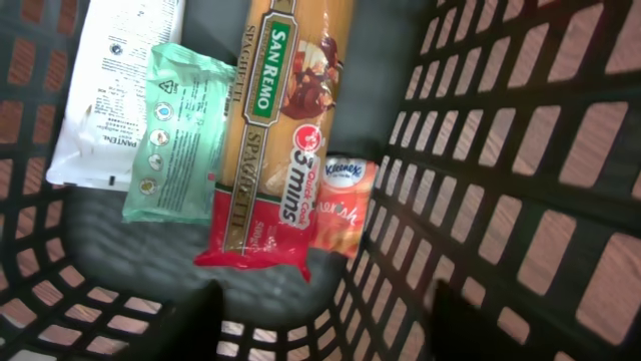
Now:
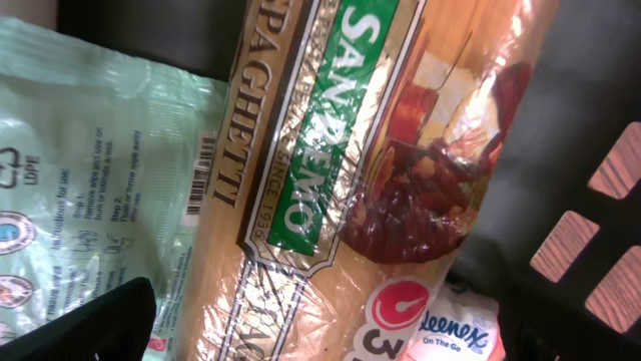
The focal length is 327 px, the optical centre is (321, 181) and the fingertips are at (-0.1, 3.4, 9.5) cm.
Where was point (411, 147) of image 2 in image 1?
[300, 72]
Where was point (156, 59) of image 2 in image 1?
[213, 57]
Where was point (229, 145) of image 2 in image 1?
[238, 80]
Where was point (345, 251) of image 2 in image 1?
[282, 116]
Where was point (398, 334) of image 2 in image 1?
[309, 153]
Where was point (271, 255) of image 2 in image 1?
[254, 119]
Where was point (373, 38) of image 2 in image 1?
[283, 38]
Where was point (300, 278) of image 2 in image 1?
[266, 128]
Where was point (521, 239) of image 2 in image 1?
[386, 134]
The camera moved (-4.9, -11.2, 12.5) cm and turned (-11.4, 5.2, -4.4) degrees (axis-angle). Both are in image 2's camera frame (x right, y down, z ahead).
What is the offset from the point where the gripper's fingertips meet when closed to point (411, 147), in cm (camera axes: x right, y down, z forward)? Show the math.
Match in image 1: (300, 72)
Lens distortion: small
With the camera's turn undone = (300, 72) rotated by (11.4, -5.2, 4.4) degrees = (278, -11)
Disparity in y = -11 − 147 = -158 px
Pixels from centre = -11 − 181 = -192 px
Depth = (focal length × move down − pixels from centre × move ahead) ÷ disparity = (327 × (-11.2) − (-192) × 12.5) ÷ (-158) = (-3662.4 − (-2400)) ÷ (-158) = -1262.4 ÷ (-158) = 8.0 cm
Right of the camera = (x − centre x) × depth ÷ focal length = (411 − 321) × 8.0 ÷ 327 = 2.2 cm
Down from the camera = (y − centre y) × depth ÷ focal length = (147 − 181) × 8.0 ÷ 327 = -0.8 cm
From the fingertips = (right, down, depth) − fingertips = (2.2, -0.8, 8.0) − (-0.1, 3.4, 9.5) = (2.3, -4.2, -1.5) cm
Between the fingers? no
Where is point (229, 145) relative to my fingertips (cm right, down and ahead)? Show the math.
Match in image 1: (238, 80)
Lens distortion: small
With the camera's turn undone = (238, 80) rotated by (11.4, -5.2, 4.4) degrees = (208, -10)
Disparity in y = -10 − 145 = -155 px
Pixels from centre = -10 − 181 = -191 px
Depth = (focal length × move down − pixels from centre × move ahead) ÷ disparity = (327 × (-11.2) − (-191) × 12.5) ÷ (-155) = (-3662.4 − (-2387.5)) ÷ (-155) = -1274.9 ÷ (-155) = 8.2 cm
Right of the camera = (x − centre x) × depth ÷ focal length = (229 − 321) × 8.2 ÷ 327 = -2.3 cm
Down from the camera = (y − centre y) × depth ÷ focal length = (145 − 181) × 8.2 ÷ 327 = -0.9 cm
From the fingertips = (right, down, depth) − fingertips = (-2.3, -0.9, 8.2) − (-0.1, 3.4, 9.5) = (-2.2, -4.3, -1.3) cm
Between the fingers? no
